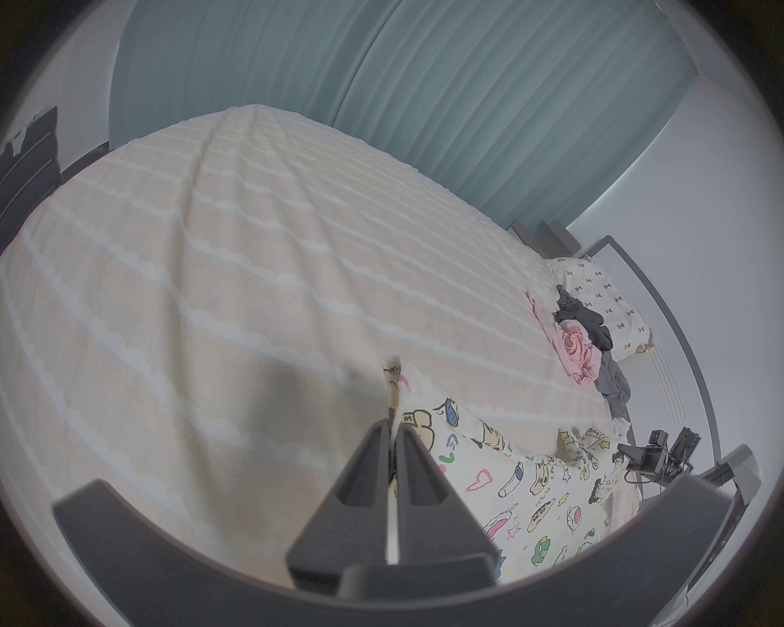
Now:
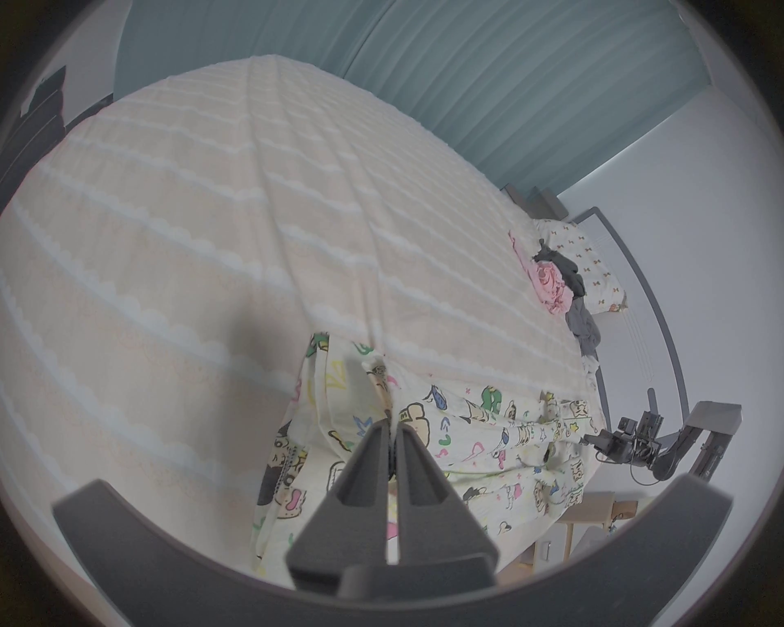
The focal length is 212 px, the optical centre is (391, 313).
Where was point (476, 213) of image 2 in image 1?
[489, 281]
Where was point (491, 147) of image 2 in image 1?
[495, 186]
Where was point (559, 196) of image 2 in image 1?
[568, 228]
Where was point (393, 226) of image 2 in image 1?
[379, 367]
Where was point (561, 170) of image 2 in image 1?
[568, 200]
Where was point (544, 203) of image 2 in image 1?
[554, 237]
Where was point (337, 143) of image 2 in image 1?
[304, 225]
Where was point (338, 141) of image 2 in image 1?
[306, 221]
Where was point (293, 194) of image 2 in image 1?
[223, 352]
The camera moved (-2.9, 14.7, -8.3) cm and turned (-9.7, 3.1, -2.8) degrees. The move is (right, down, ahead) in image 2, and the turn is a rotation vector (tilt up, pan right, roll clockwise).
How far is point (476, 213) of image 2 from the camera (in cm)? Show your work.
In image 1: (489, 281)
Lens distortion: too large to triangulate
Depth by eye ≈ 56.8 cm
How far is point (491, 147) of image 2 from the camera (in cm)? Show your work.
In image 1: (495, 186)
Lens distortion: too large to triangulate
Depth by eye ≈ 105.4 cm
